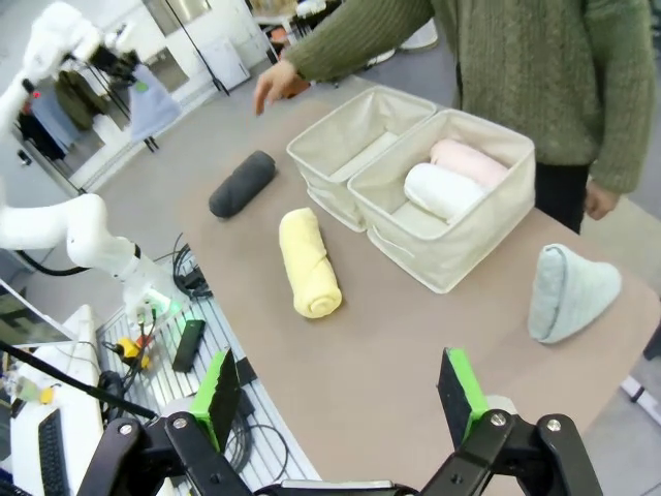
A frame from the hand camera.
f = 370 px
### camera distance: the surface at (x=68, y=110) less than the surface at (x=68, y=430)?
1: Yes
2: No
2

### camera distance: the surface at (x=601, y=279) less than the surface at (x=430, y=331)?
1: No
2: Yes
2

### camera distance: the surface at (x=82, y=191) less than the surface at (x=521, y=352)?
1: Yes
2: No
2

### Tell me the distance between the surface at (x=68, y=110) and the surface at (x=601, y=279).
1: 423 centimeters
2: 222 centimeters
1

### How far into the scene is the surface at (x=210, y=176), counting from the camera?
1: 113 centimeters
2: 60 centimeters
1

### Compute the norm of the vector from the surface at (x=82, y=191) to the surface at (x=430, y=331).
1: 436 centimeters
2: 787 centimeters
1

